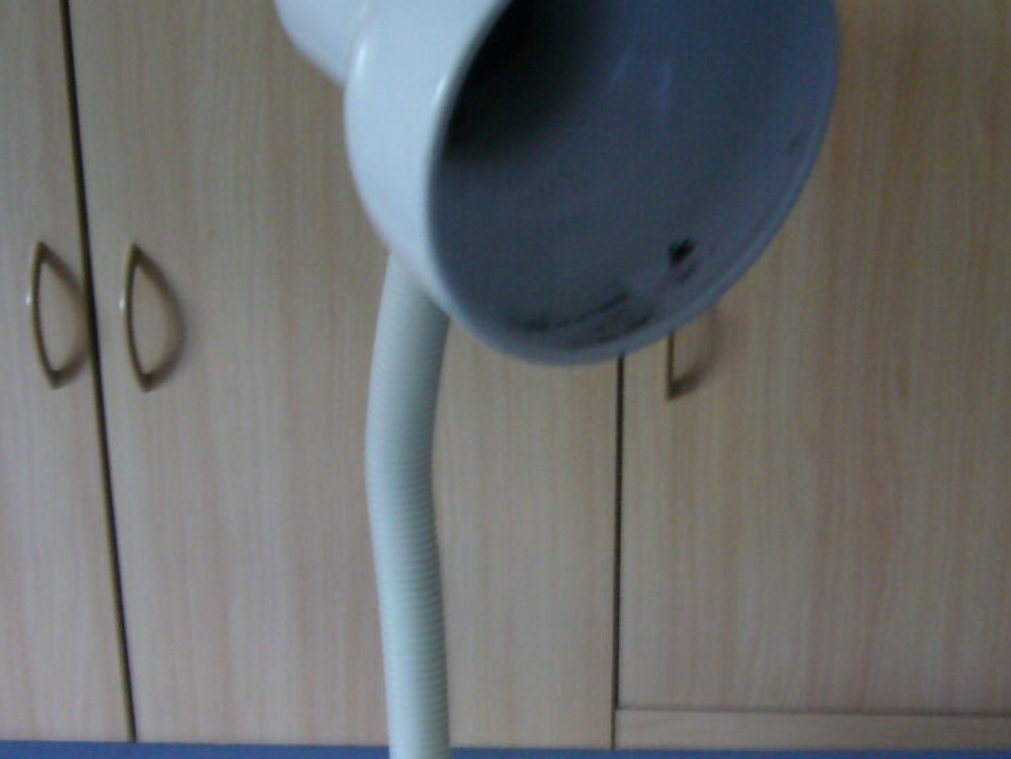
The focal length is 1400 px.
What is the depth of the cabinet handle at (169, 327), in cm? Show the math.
Edge pixels: (137, 244), (152, 390)
True size: about 10.8 cm
Size in pixels = sqrt((152 - 137)^2 + (390 - 244)^2) = 147 px
Depth = focal length * true size / size in pixels = 1400 * 10.8 / 147 = 102.9 cm
